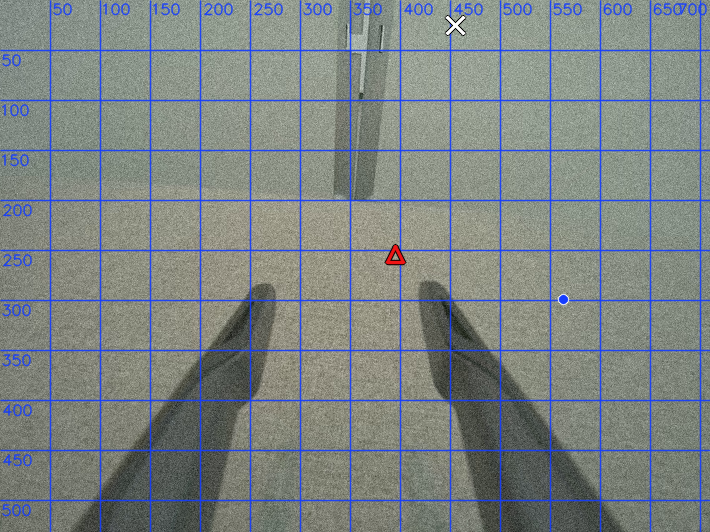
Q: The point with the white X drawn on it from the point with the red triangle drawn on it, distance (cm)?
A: 42.4 centimeters.
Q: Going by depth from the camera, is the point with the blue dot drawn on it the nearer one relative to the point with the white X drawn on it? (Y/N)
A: Y.
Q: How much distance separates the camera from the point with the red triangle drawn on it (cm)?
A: 26.5 centimeters.
